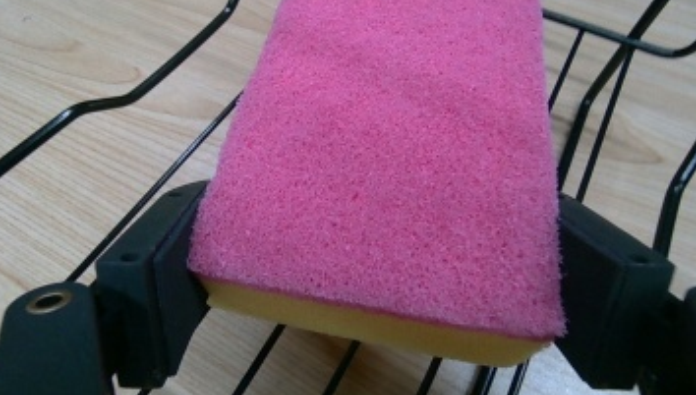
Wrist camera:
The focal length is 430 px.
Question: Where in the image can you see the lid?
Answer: Not in view

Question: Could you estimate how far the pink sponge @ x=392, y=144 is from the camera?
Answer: 8.8 cm

